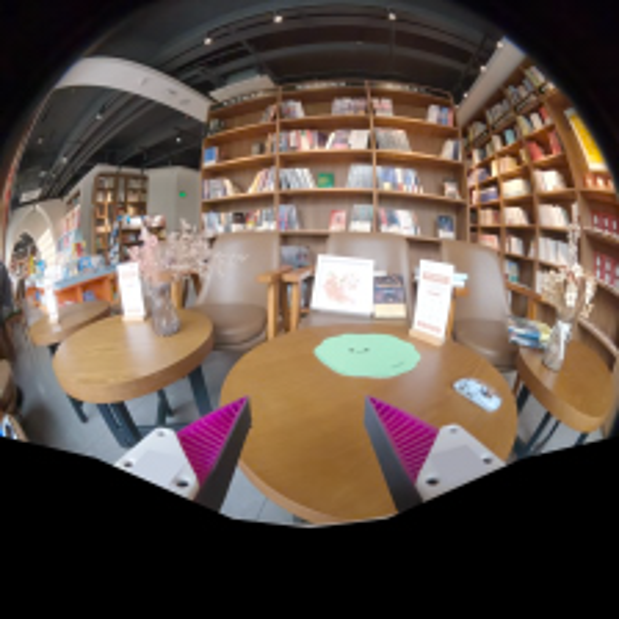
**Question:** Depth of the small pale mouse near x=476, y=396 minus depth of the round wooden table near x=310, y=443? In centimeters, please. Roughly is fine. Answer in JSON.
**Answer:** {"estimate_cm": 5}

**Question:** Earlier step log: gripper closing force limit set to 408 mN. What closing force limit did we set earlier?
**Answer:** The gripper closing force limit was set to 408 mN.

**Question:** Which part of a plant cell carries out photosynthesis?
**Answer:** The chloroplast

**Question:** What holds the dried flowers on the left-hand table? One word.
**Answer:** Vase

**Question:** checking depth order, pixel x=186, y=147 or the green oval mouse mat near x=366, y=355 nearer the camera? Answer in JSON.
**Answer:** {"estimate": "green oval mouse mat near x=366, y=355"}

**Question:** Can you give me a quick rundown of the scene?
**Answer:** It looks like a bookshop or library seating area with round wooden tables and brown chairs. Tall wooden shelves full of books line the back and right side. Two gripper fingers with magenta ridged pads reach in from the bottom of the view.

